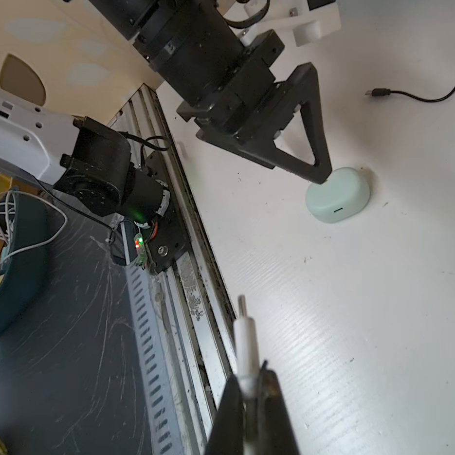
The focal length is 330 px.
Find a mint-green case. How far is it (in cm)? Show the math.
Position in the image: (340, 194)
Edge pixels: (311, 214), (367, 178)
Apparent span = √((367 - 311)² + (214 - 178)²) = 67 px
True span ≈ 5.9 cm
Distance from the camera = focal length × true span / apparent span = 330 × 5.9 / 67 = 29.1 cm
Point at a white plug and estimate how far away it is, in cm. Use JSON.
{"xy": [246, 337], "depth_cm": 9.4}
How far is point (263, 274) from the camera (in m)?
0.339
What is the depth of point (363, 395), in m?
0.249
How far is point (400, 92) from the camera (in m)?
0.323
